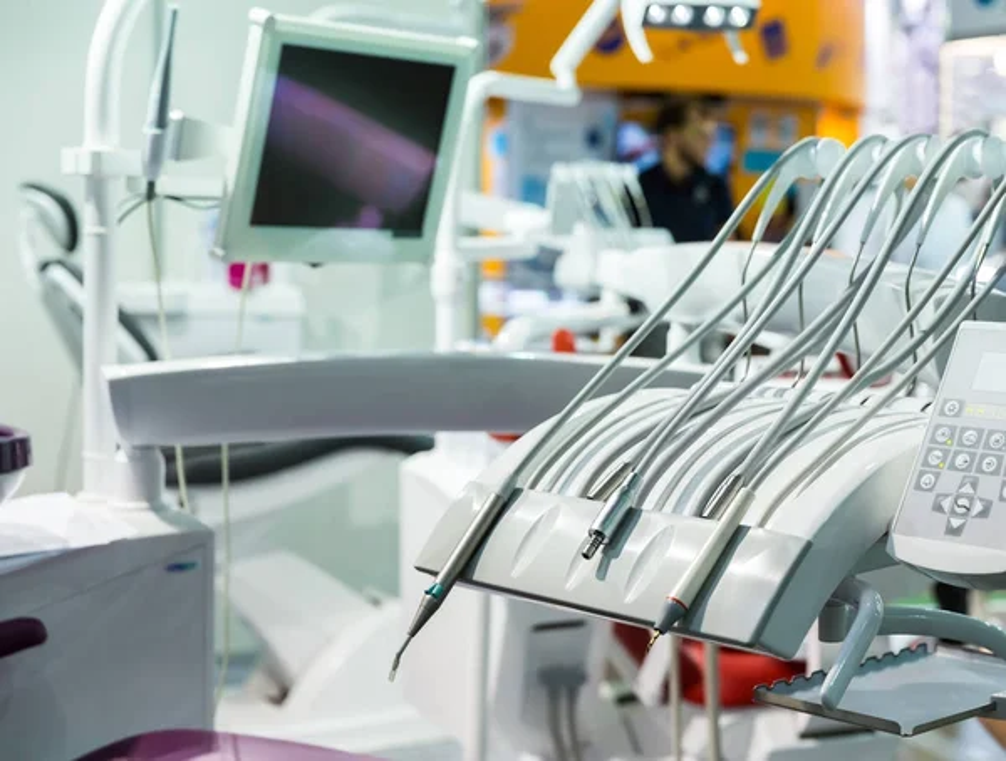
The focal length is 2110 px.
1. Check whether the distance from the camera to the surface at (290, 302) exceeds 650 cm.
No.
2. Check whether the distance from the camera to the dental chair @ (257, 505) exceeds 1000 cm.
No.
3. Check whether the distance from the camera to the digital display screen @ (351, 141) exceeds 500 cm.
No.
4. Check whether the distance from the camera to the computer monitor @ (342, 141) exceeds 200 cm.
Yes.
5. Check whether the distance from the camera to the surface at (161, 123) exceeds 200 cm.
Yes.
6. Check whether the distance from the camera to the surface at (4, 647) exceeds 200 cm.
Yes.
